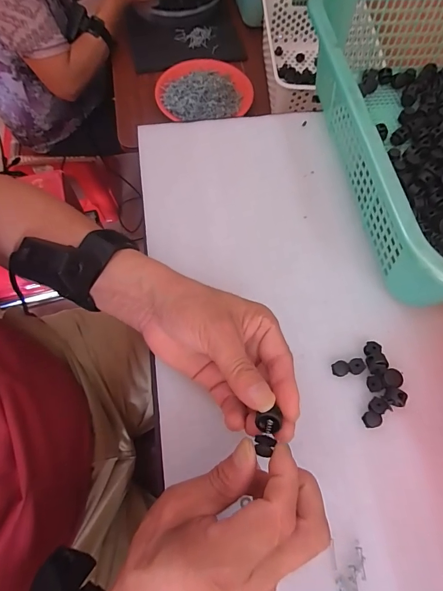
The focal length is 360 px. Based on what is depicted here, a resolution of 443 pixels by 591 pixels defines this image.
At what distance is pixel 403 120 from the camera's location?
1.408ft

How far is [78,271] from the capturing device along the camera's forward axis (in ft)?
0.834

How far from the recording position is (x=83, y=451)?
0.383 meters

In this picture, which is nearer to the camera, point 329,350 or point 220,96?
point 329,350

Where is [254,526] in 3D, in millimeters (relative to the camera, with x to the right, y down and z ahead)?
(17, 117, 182)

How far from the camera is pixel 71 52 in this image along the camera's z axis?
734 millimetres

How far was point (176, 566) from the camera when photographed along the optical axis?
0.597 feet

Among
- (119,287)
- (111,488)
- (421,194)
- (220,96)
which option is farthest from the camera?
(220,96)

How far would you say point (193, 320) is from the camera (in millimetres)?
251

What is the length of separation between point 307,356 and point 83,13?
33.95 inches

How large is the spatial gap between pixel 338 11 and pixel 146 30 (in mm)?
589

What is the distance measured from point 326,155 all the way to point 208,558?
39.2cm

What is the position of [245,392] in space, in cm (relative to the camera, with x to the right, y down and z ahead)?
(1.6, 6.3, 23.4)

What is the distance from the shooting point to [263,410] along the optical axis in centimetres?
22.8

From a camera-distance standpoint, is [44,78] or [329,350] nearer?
[329,350]

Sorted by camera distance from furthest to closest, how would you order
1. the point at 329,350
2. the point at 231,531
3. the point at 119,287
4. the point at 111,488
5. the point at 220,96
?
the point at 220,96 > the point at 111,488 > the point at 329,350 > the point at 119,287 > the point at 231,531

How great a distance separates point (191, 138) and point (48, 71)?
0.513m

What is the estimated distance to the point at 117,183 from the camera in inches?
43.35

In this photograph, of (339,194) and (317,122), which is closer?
(339,194)

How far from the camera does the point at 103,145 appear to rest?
3.250ft

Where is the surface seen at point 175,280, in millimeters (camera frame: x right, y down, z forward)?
(-35, -11, 275)

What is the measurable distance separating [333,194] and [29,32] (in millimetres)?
681

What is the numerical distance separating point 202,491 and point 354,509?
139 millimetres
